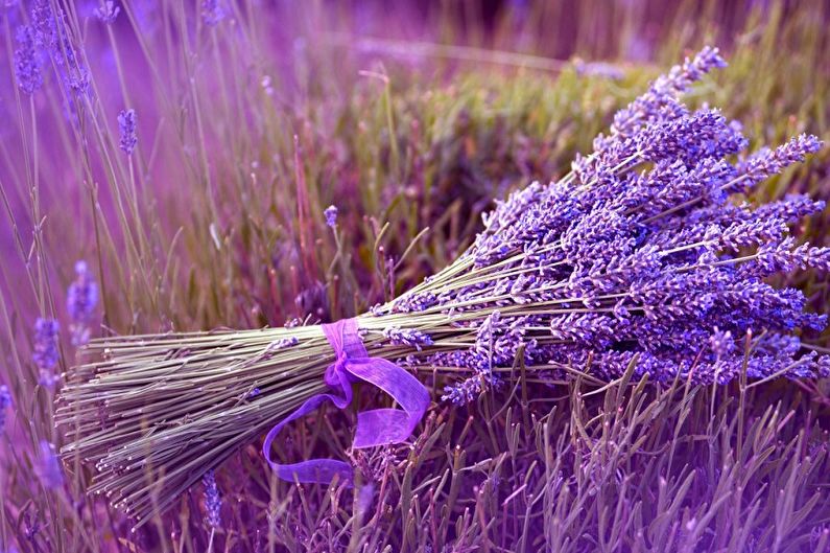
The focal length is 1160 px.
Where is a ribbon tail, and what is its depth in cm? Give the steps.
Position in the image: (312, 464)
Edge pixels: (301, 482), (341, 375)
Span in the image = sqrt((341 - 301)^2 + (482 - 375)^2) = 114 px
Actual span: about 6.0 cm
Distance = focal length * actual span / span in the image = 1160 * 6.0 / 114 = 61.1 cm
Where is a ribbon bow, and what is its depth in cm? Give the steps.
Position in the image: (366, 419)
Edge pixels: (300, 480), (387, 361)
Span in the image = sqrt((387 - 300)^2 + (480 - 361)^2) = 147 px
Actual span: about 7.7 cm
Distance = focal length * actual span / span in the image = 1160 * 7.7 / 147 = 60.8 cm
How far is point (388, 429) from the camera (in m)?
0.60
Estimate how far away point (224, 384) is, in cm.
60.7
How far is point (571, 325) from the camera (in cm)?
58.2
